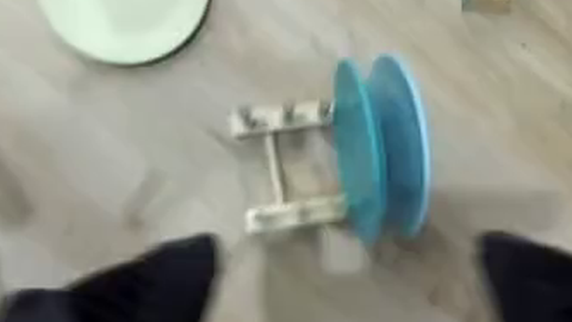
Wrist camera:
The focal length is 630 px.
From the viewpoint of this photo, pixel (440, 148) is 449 mm away.
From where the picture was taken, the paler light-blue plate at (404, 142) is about 346 mm away.
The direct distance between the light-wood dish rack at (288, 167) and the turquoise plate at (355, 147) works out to 95 mm.
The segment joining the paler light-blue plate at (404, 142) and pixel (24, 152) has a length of 267 mm.
